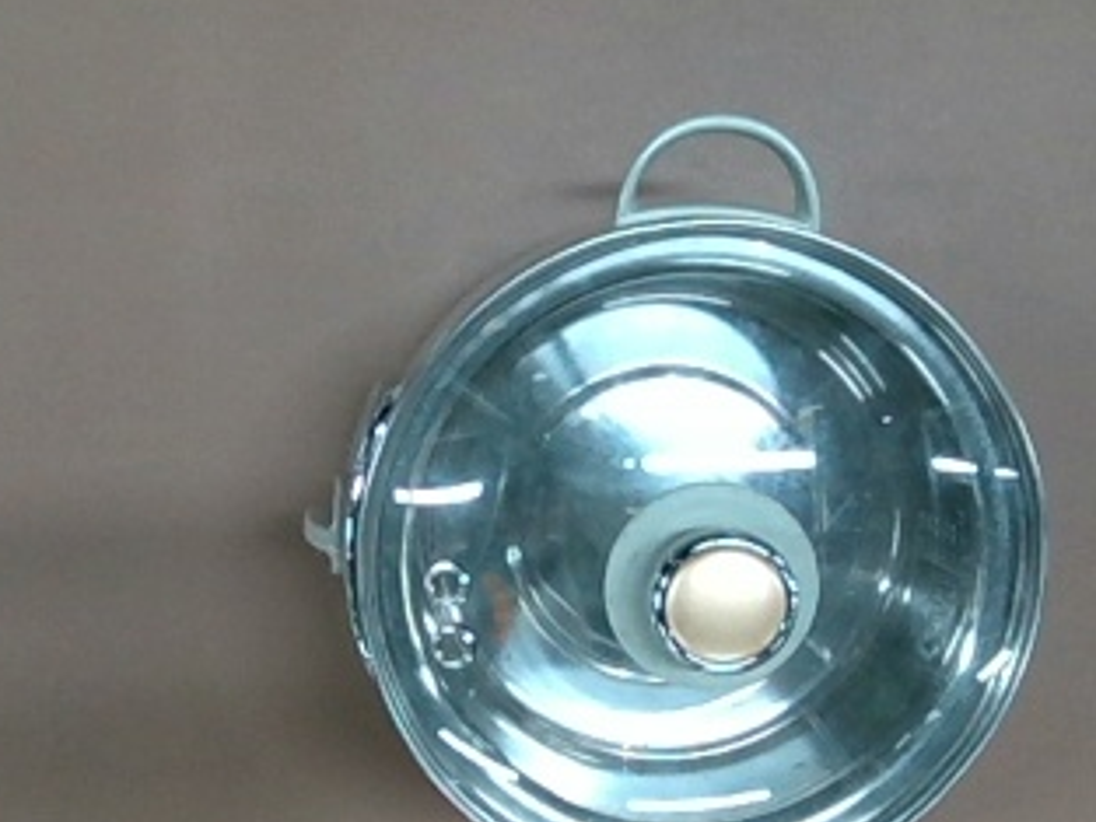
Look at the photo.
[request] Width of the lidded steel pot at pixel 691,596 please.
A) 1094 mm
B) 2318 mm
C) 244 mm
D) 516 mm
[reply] C) 244 mm
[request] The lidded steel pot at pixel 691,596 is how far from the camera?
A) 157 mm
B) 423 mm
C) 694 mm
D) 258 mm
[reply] B) 423 mm
